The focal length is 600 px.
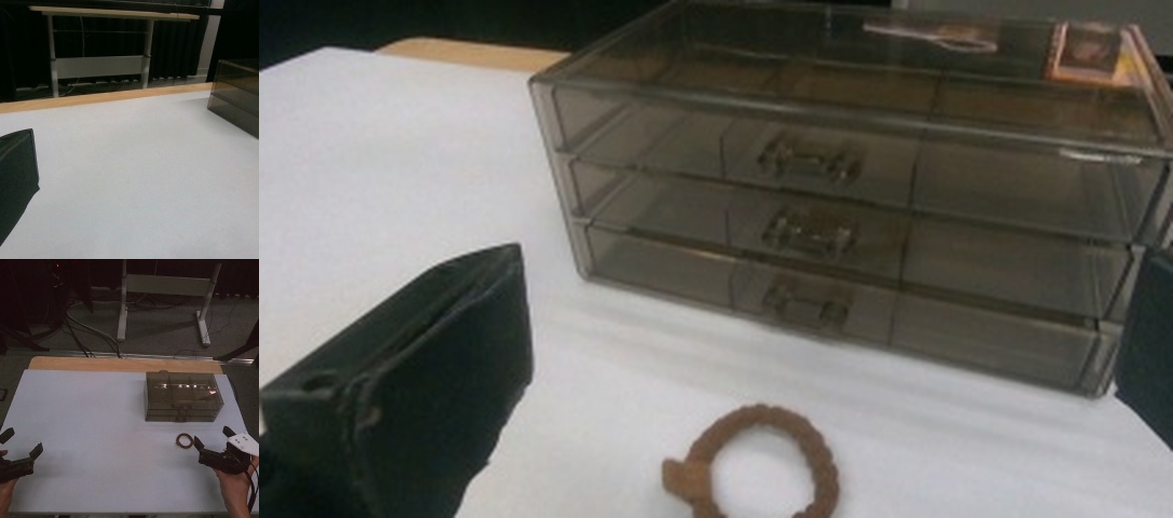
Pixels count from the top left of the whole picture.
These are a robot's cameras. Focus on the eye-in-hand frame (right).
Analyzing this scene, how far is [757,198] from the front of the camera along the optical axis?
9.07 inches

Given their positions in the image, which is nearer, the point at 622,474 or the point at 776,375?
the point at 622,474

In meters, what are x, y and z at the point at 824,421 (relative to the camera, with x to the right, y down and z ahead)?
(0.041, 0.061, 0.226)

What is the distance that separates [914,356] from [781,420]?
2.61 inches

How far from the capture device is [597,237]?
0.280 m

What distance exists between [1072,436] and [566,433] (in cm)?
18.7

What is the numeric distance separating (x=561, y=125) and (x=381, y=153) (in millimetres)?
246

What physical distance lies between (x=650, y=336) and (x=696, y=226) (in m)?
0.055

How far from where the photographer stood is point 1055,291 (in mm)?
202

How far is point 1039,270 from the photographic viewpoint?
0.656 ft

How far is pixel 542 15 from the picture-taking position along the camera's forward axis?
150.9cm

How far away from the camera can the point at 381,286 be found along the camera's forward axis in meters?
0.314

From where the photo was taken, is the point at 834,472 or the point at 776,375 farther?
the point at 776,375

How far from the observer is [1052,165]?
178 mm

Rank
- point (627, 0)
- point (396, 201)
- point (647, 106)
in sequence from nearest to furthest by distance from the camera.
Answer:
point (647, 106) < point (396, 201) < point (627, 0)

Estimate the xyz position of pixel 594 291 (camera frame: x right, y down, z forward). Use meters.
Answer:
(-0.058, 0.016, 0.296)

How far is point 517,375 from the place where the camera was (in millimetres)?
85
